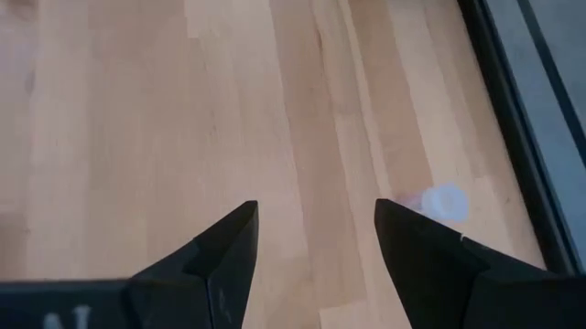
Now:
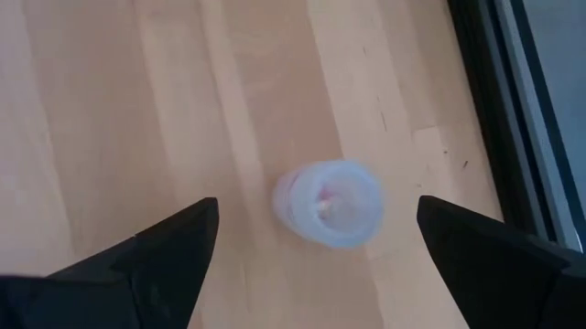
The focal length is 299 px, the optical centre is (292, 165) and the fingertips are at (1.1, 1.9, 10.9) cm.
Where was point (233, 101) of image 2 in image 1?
[378, 158]
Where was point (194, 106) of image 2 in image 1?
[360, 160]
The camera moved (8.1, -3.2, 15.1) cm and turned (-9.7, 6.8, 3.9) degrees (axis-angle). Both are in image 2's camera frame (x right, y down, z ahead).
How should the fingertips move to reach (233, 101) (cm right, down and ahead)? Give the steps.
Match in image 1: (378, 158)
Lens distortion: small
With the camera's turn undone = (378, 158) rotated by (9.7, -6.8, -3.9) degrees = (340, 103)
Disparity in x = 340 - 233 = 107 px
Pixels from centre = 340 - 292 = 48 px
Depth = (focal length × move right - pixels from centre × move ahead) / disparity = (299 × 8.1 - 48 × 15.1) / 107 = (2421.9 - 724.8) / 107 = 1697.1 / 107 = 15.9 cm
Right of the camera = (x - centre x) × depth / focal length = (233 - 292) × 15.9 / 299 = -3.1 cm
Down from the camera = (y - centre y) × depth / focal length = (101 - 165) × 15.9 / 299 = -3.4 cm
From the fingertips = (right, down, depth) - fingertips = (-3.1, -3.4, 15.9) - (1.1, 1.9, 10.9) = (-4.2, -5.3, 5.0) cm
Would the fingertips close on that exact spot? no
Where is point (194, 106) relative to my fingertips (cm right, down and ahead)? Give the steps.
Match in image 1: (360, 160)
Lens distortion: small
With the camera's turn undone = (360, 160) rotated by (9.7, -6.8, -3.9) degrees = (322, 106)
Disparity in x = 322 - 194 = 128 px
Pixels from centre = 322 - 292 = 30 px
Depth = (focal length × move right - pixels from centre × move ahead) / disparity = (299 × 8.1 - 30 × 15.1) / 128 = (2421.9 - 453) / 128 = 1968.9 / 128 = 15.4 cm
Right of the camera = (x - centre x) × depth / focal length = (194 - 292) × 15.4 / 299 = -5.0 cm
Down from the camera = (y - centre y) × depth / focal length = (106 - 165) × 15.4 / 299 = -3.0 cm
From the fingertips = (right, down, depth) - fingertips = (-5.0, -3.0, 15.4) - (1.1, 1.9, 10.9) = (-6.1, -4.9, 4.5) cm
Would the fingertips close on that exact spot? no
